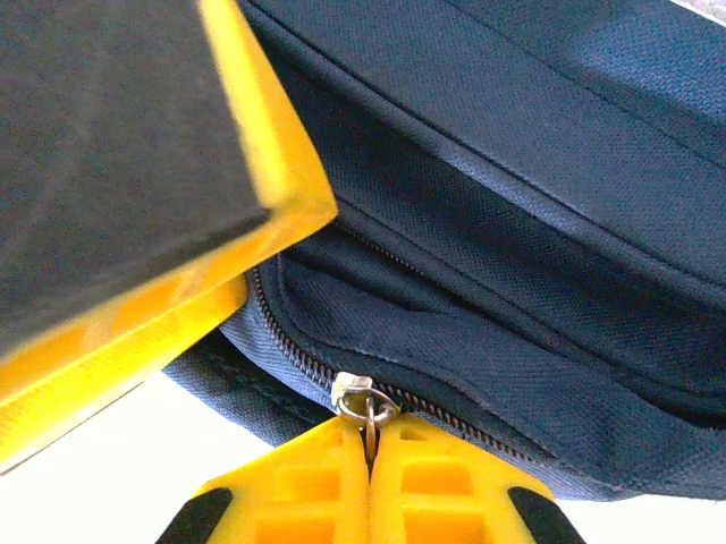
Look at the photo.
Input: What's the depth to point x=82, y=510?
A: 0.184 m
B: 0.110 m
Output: A
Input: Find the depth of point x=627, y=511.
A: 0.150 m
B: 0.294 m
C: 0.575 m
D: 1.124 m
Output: A
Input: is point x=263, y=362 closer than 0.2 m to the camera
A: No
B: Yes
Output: B
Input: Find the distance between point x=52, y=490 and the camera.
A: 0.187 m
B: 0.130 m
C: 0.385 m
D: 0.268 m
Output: A
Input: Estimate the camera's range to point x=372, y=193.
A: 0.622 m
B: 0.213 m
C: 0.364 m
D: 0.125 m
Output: D
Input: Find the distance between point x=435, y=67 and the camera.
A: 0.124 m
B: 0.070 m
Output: A
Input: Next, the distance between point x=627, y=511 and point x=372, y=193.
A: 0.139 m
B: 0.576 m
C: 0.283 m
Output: A
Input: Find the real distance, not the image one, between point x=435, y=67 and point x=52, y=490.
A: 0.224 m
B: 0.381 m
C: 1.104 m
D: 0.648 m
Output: A
